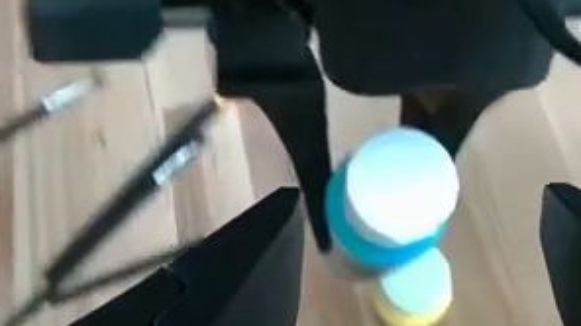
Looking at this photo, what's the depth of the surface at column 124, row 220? Maybe 14.7 inches.
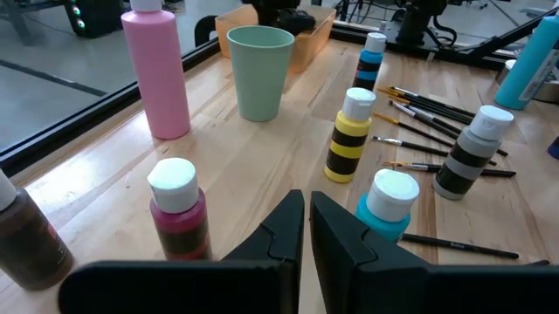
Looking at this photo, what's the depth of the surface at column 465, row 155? Maybe 10.8 inches.
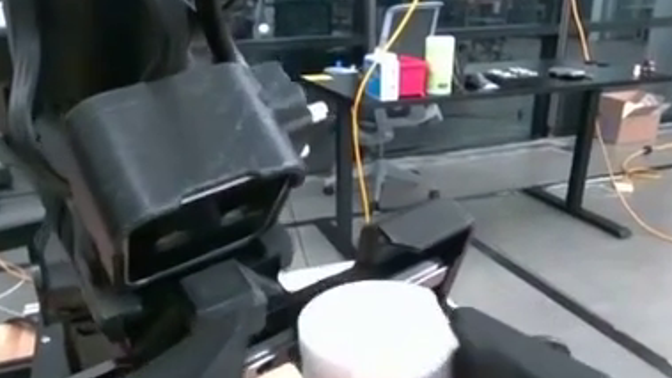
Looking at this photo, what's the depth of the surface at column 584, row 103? Maybe 123.7 inches.
